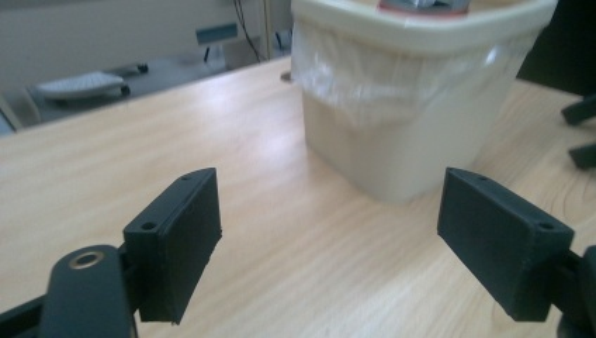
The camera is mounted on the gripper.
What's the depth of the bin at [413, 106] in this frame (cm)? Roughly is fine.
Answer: 20 cm
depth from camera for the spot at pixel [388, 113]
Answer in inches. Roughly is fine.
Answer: 8 in
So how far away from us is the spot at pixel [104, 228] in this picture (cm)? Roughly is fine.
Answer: 25 cm
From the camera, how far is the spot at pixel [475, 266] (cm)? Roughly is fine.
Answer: 8 cm
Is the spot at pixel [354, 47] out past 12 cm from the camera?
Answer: yes
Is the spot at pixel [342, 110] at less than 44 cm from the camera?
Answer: yes
